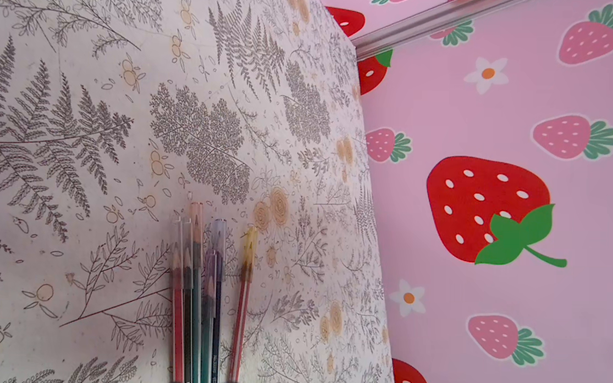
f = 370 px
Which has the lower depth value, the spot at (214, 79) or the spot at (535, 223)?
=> The spot at (214, 79).
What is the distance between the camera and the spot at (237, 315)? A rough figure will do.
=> 297 millimeters.
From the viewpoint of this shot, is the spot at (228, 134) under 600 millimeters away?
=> Yes.
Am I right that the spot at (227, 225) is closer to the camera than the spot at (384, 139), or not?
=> Yes.
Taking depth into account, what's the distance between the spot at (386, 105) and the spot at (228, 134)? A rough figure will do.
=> 538 millimeters.
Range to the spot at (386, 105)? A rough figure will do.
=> 801 millimeters.
